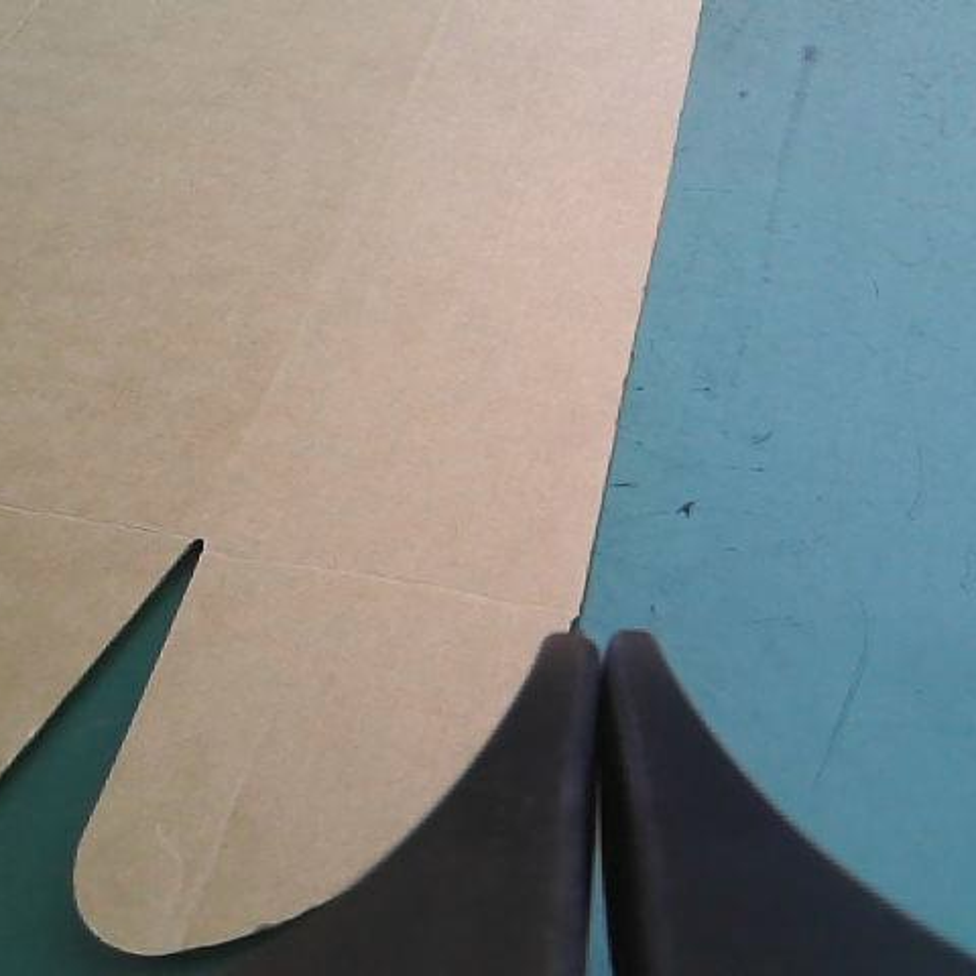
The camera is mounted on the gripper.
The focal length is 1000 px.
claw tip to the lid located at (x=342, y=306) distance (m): 0.22
